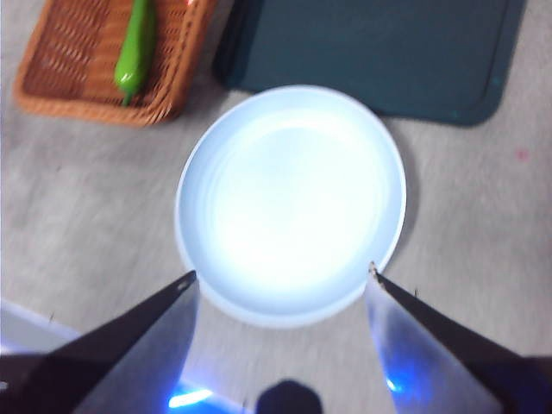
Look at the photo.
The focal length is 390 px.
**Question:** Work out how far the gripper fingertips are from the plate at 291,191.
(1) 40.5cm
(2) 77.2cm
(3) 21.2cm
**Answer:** (3)

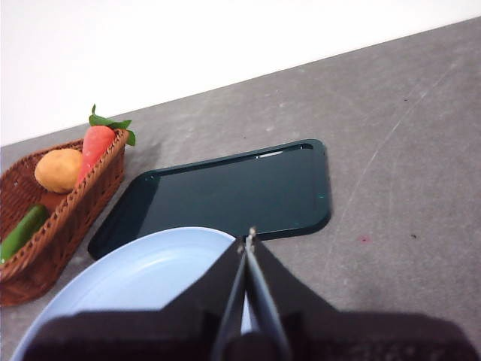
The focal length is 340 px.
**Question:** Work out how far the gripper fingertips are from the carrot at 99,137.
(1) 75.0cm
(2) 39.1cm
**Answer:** (2)

